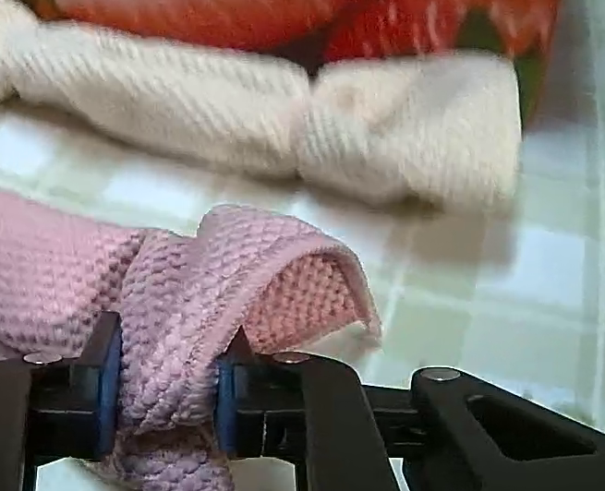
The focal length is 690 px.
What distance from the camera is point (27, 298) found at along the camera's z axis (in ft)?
0.493

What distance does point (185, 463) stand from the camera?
12.7 cm

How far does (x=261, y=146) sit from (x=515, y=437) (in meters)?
0.157

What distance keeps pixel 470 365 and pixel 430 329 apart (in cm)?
1.7

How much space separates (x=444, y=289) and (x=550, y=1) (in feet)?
0.341

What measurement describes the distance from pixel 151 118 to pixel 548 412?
0.580 ft

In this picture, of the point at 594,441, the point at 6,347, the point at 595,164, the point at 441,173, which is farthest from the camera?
the point at 595,164

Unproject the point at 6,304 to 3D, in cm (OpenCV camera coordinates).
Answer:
(-6.9, 1.5, 15.2)

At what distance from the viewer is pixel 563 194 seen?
0.781ft

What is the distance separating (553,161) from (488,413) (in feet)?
0.608

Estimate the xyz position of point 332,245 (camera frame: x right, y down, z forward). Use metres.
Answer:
(0.006, 0.000, 0.141)

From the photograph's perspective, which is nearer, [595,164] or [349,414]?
[349,414]

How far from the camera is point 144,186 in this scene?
0.242 metres

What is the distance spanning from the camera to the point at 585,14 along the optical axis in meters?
0.326

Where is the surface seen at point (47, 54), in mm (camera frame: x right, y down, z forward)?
(-95, -71, 239)

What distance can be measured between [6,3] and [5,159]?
0.282 feet

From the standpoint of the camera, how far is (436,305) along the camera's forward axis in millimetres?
207

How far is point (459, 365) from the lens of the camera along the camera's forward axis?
0.631 feet

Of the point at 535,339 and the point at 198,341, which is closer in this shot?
the point at 198,341

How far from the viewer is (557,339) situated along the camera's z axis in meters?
0.197

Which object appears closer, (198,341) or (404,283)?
(198,341)

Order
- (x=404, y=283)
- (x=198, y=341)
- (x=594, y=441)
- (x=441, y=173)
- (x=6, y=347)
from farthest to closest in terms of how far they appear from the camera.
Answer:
1. (x=404, y=283)
2. (x=441, y=173)
3. (x=6, y=347)
4. (x=198, y=341)
5. (x=594, y=441)

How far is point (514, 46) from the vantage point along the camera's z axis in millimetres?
234
